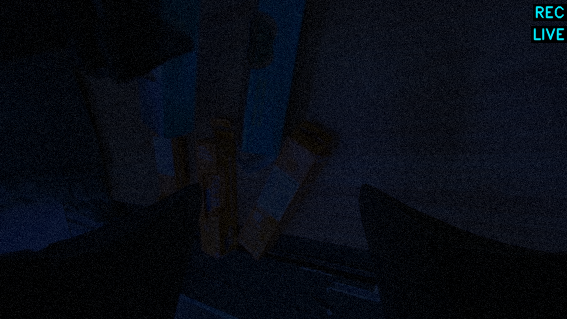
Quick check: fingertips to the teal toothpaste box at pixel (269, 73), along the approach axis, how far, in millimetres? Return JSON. {"value_mm": 147}
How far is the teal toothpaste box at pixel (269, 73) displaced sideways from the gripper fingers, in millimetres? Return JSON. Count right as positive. {"right_mm": -9}
